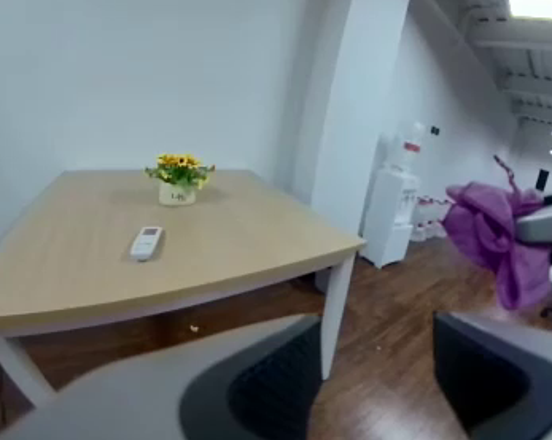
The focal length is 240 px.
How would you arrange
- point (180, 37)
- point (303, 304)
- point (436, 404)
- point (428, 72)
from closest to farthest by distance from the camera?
1. point (436, 404)
2. point (180, 37)
3. point (303, 304)
4. point (428, 72)

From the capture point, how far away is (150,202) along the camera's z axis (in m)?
0.78

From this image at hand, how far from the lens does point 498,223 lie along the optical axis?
148 millimetres

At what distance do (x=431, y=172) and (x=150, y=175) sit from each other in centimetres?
258.3

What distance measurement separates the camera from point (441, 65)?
175.0cm

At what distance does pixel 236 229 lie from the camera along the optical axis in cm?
67.0

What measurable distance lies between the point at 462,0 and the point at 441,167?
205.1 cm

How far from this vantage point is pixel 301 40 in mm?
1189

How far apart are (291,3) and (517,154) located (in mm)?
4908

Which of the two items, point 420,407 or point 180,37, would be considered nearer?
point 420,407

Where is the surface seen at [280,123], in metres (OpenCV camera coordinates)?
(0.008, -0.561, 1.352)

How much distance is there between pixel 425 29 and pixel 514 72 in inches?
98.19

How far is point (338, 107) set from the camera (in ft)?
3.93

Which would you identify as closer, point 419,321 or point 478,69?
point 419,321

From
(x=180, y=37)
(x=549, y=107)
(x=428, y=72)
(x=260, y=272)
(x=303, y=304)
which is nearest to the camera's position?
(x=260, y=272)

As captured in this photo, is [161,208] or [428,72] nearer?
[161,208]

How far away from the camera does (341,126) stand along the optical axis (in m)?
1.25

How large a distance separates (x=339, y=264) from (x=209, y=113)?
0.99m

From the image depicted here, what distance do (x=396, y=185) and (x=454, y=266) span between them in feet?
3.01

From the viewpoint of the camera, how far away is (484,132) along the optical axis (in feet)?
8.21

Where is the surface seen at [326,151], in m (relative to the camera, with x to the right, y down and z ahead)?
(0.269, -0.380, 1.274)

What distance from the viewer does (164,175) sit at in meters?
0.74

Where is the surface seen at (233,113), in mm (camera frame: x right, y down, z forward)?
(-245, -546, 1226)
